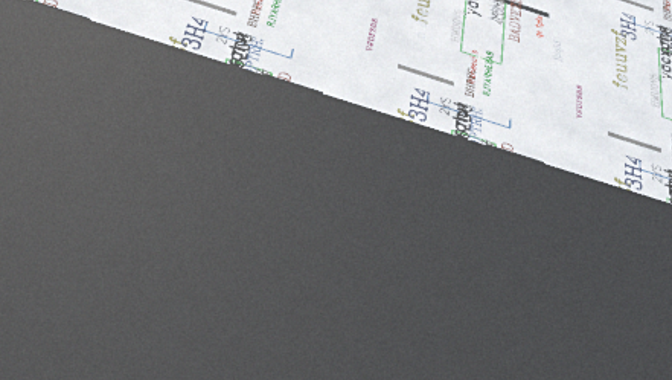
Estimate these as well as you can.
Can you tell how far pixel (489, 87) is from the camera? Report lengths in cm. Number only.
141.7
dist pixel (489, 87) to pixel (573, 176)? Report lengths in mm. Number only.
1046
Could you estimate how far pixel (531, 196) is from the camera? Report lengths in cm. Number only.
37.2
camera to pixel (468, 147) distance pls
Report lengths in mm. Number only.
378
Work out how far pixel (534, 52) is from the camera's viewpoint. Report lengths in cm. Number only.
148.4
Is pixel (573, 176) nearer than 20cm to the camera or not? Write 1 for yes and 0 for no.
0
